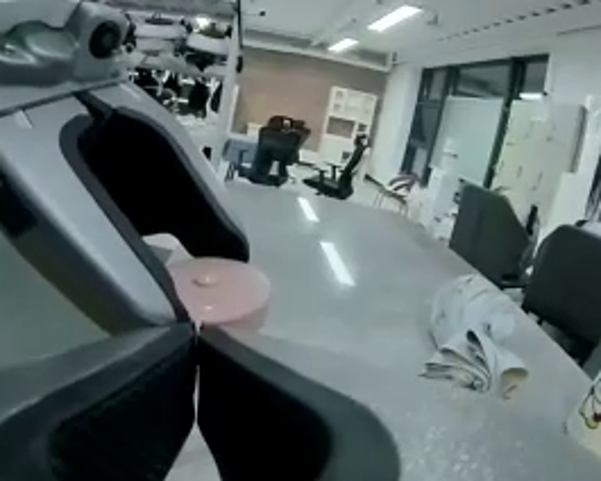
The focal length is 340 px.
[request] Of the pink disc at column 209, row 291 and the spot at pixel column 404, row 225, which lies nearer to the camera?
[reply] the pink disc at column 209, row 291
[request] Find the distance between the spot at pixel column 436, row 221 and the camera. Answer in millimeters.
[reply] 4700 mm
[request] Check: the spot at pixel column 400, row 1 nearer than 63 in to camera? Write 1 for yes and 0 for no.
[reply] 0
